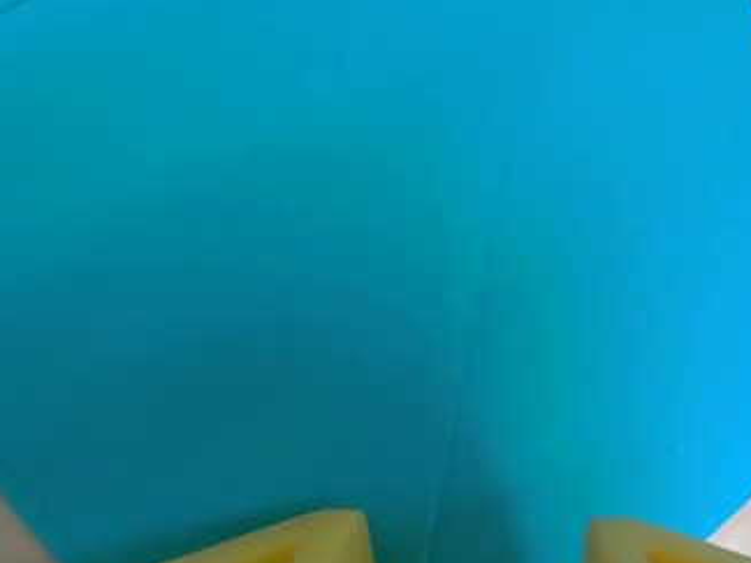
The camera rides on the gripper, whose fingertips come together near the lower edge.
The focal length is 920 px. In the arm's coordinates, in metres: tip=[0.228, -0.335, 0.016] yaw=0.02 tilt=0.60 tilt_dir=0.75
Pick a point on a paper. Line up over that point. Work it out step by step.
Paper: pixel (321, 126)
Going straight down, the gripper lands at: (451, 540)
Error right in the picture ≈ -0.014 m
Error up in the picture ≈ 0.043 m
Picture right, in the arm's axes = (cos(yaw), sin(yaw)) = (cos(0.02), sin(0.02)) = (1.000, 0.020)
Picture up, in the arm's axes = (-sin(yaw), cos(yaw)) = (-0.020, 1.000)
Move = error right × picture right + error up × picture up = -0.014 × (1.000, 0.020) + 0.043 × (-0.020, 1.000) = (-0.015, 0.043) m
Goal = tip + move = (0.228, -0.335) + (-0.015, 0.043) = (0.213, -0.292) m
Length of the move = √((-0.015)² + 0.043²) = 0.046 m
Lined up before moving (within 0.02 m)? 0.046 ≥ 0.02, so no
